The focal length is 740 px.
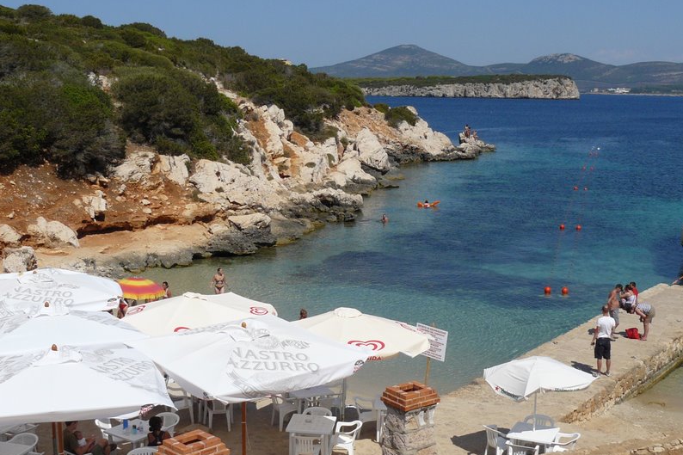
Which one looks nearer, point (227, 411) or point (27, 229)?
point (227, 411)

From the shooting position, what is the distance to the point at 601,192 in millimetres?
46481

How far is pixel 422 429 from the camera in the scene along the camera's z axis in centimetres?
852

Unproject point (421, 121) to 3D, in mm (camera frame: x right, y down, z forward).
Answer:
(7343, -9749, 67637)

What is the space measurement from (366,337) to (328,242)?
19.0 metres

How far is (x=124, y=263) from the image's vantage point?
81.3 ft

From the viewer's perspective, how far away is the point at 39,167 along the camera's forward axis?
27.5 metres

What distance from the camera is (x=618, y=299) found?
17.5 metres

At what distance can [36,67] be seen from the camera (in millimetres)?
33813

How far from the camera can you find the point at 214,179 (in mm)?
29840

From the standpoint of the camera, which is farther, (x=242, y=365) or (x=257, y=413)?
(x=257, y=413)

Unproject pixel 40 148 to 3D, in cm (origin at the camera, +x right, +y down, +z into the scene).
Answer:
(-1107, -291, 2763)

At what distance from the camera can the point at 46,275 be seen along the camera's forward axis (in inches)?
513

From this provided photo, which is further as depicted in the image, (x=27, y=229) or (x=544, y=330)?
(x=27, y=229)

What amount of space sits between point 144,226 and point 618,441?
20036 mm

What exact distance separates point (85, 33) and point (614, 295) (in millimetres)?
44037

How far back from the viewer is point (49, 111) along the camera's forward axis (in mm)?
28269

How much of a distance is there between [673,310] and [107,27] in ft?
164

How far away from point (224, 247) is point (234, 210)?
2.39 meters

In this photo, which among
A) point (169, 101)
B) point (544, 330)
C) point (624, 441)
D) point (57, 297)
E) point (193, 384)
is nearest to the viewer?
point (193, 384)

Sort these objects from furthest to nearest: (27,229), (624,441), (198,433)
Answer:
(27,229) > (624,441) > (198,433)

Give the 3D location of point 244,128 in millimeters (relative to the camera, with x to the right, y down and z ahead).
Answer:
(-5009, -5131, 38464)

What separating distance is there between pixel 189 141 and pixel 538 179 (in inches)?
1130
